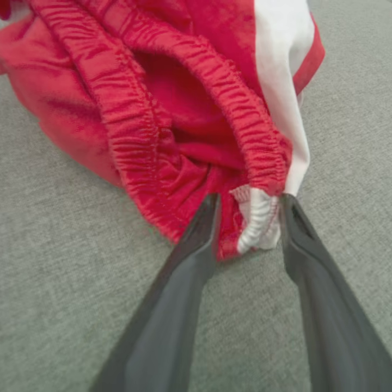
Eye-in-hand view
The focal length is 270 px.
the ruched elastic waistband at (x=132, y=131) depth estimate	10.1 centimetres
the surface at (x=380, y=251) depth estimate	11.2 centimetres
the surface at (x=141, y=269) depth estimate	10.2 centimetres
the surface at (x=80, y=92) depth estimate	10.0 centimetres
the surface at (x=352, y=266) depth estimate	10.7 centimetres
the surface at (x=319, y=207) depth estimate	12.1 centimetres
